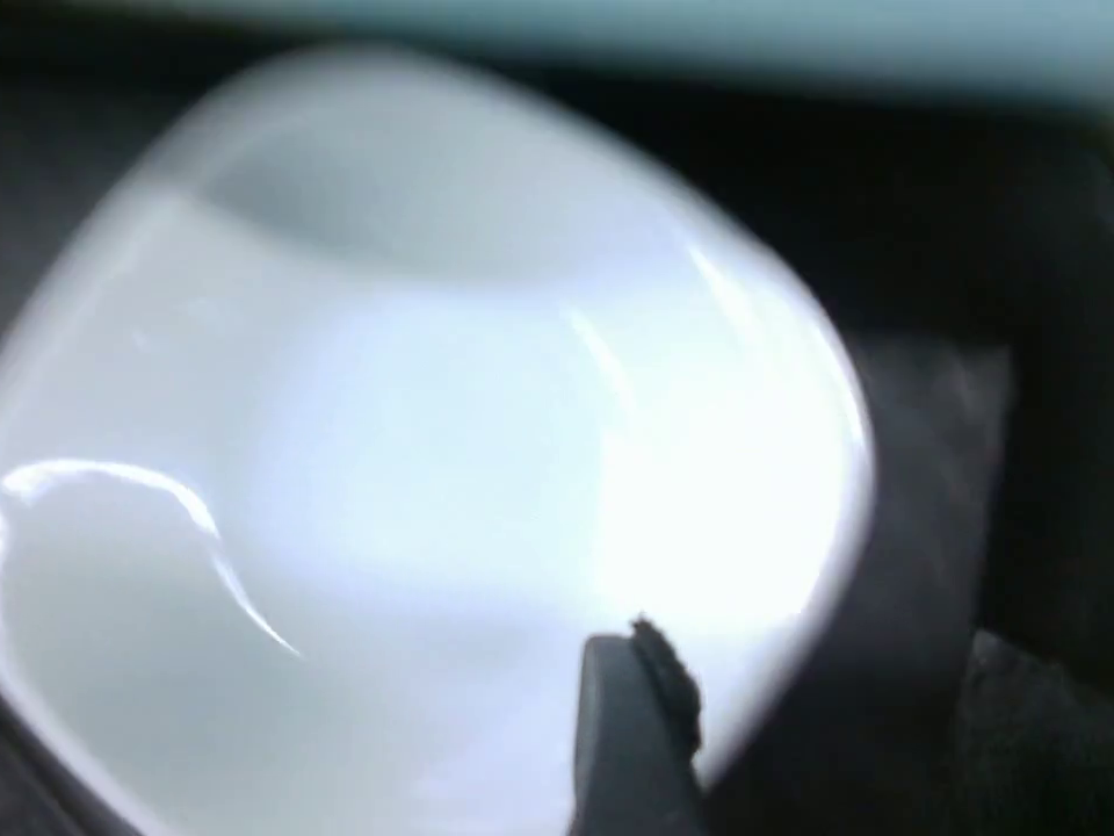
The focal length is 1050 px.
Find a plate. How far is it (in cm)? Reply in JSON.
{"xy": [368, 440], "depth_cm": 18.6}
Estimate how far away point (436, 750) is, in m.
0.178
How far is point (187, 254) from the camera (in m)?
0.190
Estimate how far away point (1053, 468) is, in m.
0.162
